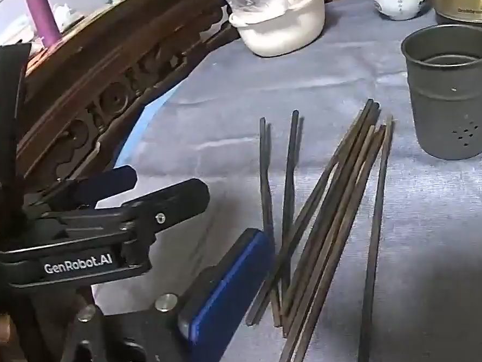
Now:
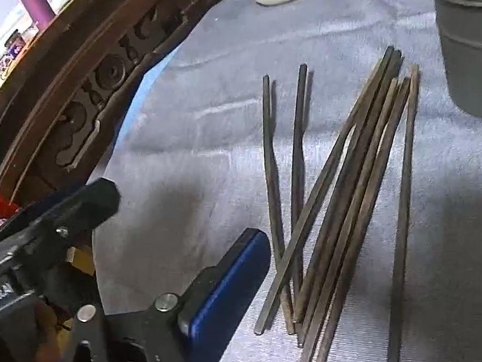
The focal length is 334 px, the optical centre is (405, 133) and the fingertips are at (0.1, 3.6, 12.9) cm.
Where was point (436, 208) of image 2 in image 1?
[403, 228]
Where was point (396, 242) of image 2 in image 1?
[369, 254]
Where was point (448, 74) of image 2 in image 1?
[416, 123]
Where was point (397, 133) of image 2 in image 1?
[372, 169]
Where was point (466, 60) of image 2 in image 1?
[429, 111]
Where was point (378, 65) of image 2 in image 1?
[359, 114]
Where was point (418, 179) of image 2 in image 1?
[389, 205]
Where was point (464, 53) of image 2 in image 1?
[428, 105]
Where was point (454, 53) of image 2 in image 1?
[420, 106]
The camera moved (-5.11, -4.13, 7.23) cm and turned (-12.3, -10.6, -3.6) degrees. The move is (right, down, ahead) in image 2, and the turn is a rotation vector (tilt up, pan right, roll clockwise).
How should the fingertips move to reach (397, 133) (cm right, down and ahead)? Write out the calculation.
Same point in image 1: (372, 169)
Lens distortion: too large to triangulate
Depth by eye ≈ 25.6 cm
Right of the camera = (x − centre x) × depth ÷ focal length = (397 − 405) × 25.6 ÷ 334 = -0.6 cm
Down from the camera = (y − centre y) × depth ÷ focal length = (133 − 133) × 25.6 ÷ 334 = 0.0 cm
From the fingertips = (right, down, depth) − fingertips = (-0.6, 0.0, 25.6) − (0.1, 3.6, 12.9) = (-0.7, -3.6, 12.7) cm
Would the fingertips close on that exact spot? no
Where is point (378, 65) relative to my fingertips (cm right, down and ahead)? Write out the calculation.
Same point in image 1: (359, 114)
Lens distortion: too large to triangulate
Depth by eye ≈ 30.2 cm
Right of the camera ≈ -2.5 cm
Down from the camera ≈ -6.3 cm
From the fingertips = (right, down, depth) − fingertips = (-2.5, -6.3, 30.2) − (0.1, 3.6, 12.9) = (-2.6, -9.9, 17.3) cm
Would the fingertips close on that exact spot? no
